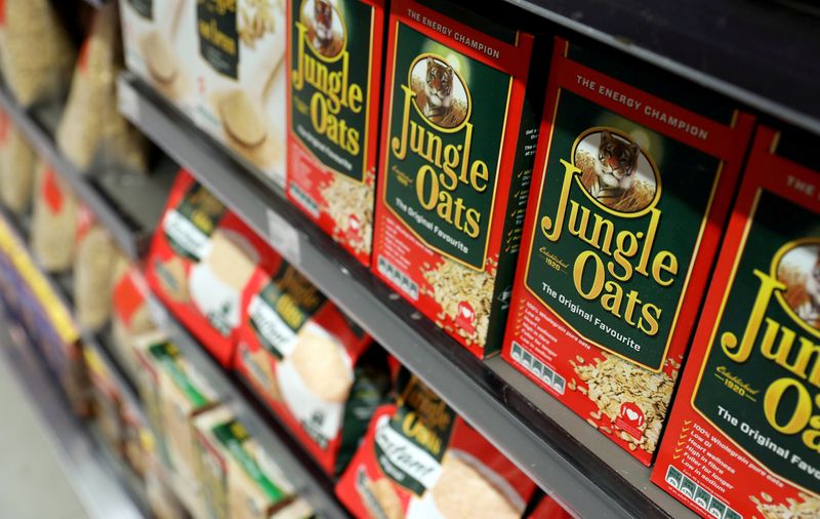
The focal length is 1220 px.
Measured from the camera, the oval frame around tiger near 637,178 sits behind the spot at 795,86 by 4.8 inches.
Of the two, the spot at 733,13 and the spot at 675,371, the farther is the spot at 675,371.
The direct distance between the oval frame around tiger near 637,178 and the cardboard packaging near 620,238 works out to 1.6 inches.
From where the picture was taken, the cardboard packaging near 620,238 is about 29.5 inches away.
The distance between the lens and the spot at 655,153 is 28.1 inches.
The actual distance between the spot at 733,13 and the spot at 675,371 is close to 9.2 inches.
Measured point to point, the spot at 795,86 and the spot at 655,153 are 4.6 inches apart.
